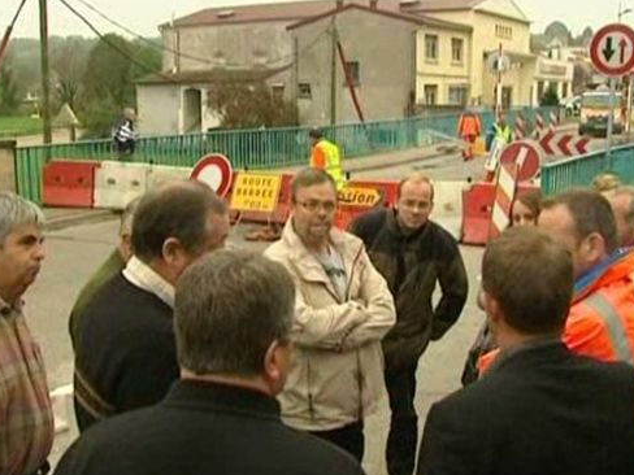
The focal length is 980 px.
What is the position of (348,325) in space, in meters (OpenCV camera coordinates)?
(0.14, 0.39, 4.33)

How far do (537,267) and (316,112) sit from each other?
58536mm

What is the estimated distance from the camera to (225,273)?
2021 millimetres

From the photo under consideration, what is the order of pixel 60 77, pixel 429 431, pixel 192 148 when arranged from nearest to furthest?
1. pixel 429 431
2. pixel 192 148
3. pixel 60 77

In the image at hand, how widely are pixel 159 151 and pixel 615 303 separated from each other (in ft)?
63.0

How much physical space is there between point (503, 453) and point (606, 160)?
44.7 feet

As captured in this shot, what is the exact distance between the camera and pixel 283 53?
68.7 m

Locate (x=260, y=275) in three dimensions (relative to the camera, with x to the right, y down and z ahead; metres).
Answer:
(-0.12, 0.08, 2.03)

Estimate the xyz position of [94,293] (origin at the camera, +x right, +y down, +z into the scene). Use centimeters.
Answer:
(-72, 18, 319)

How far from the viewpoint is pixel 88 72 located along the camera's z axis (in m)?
78.6

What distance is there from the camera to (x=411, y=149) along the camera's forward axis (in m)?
37.3

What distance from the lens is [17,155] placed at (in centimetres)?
1790

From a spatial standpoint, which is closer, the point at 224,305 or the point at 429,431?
the point at 224,305

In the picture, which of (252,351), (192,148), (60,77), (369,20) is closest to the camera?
(252,351)

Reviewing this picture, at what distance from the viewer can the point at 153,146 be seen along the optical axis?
70.8 feet

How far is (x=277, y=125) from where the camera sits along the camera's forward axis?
47734 millimetres

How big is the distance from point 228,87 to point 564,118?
22231mm

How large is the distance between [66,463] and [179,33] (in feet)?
252

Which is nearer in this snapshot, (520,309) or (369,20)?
(520,309)

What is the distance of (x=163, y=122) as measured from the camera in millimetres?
65455

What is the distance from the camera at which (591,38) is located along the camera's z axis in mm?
11651

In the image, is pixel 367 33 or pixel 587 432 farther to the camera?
pixel 367 33

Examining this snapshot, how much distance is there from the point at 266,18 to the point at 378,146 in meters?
39.6
